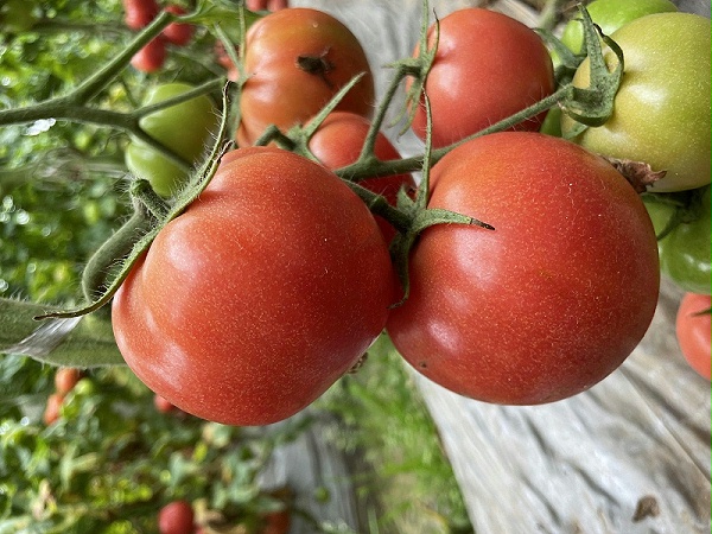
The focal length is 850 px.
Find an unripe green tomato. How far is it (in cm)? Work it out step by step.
Pixel: (173, 135)
Edges: (150, 182), (192, 88)
Span in pixels = sqrt((192 - 150)^2 + (182 - 88)^2) = 103 px
True span: about 4.6 cm
Distance from the camera = focal length * true span / span in pixels = 850 * 4.6 / 103 = 38.0 cm
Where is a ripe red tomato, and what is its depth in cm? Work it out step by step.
Pixel: (256, 292)
Edges: (157, 392), (354, 195)
Span in pixels = sqrt((354 - 157)^2 + (392 - 195)^2) = 279 px
True span: about 7.6 cm
Distance from the camera = focal length * true span / span in pixels = 850 * 7.6 / 279 = 23.2 cm
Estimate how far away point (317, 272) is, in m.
0.23
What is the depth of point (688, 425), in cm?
37.2
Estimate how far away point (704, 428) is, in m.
0.37
